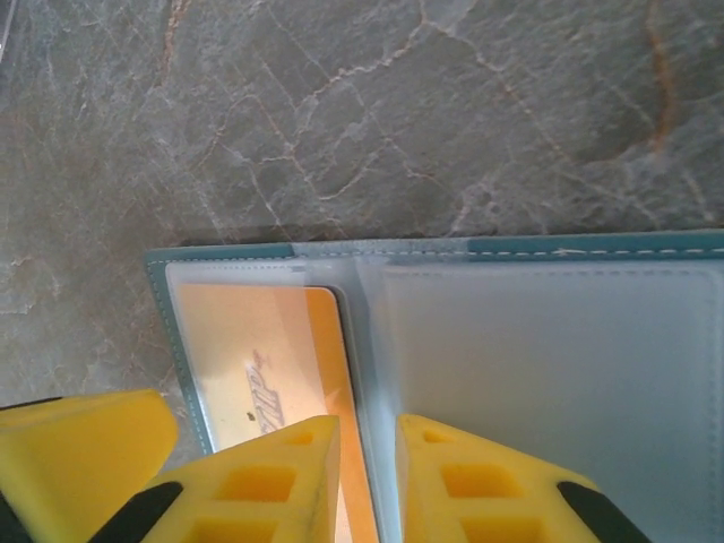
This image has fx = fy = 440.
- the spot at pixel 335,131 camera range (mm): 94
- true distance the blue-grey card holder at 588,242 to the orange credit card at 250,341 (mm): 84
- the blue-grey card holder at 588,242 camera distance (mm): 73
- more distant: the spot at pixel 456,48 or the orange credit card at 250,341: orange credit card at 250,341
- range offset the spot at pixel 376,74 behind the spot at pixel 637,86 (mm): 21
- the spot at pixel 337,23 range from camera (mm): 86
